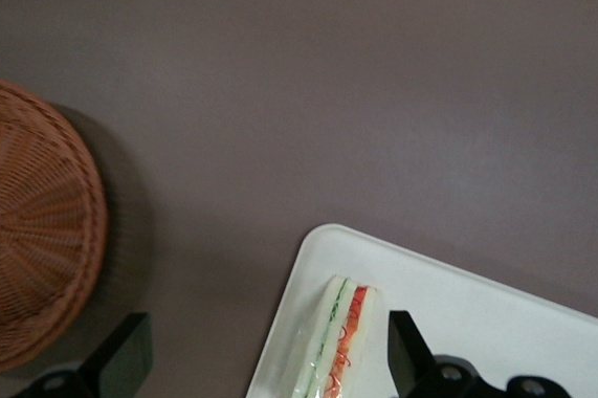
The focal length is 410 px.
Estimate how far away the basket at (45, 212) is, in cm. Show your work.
Actual size ≈ 23.8 cm
Opposite edges: (45, 103), (45, 348)
Size in the image = 348 - 103 = 245 px
Depth = focal length * actual size / size in the image = 410 * 23.8 / 245 = 39.8 cm
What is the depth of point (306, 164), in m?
0.437
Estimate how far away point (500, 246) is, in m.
0.428
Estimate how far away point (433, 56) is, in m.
0.437
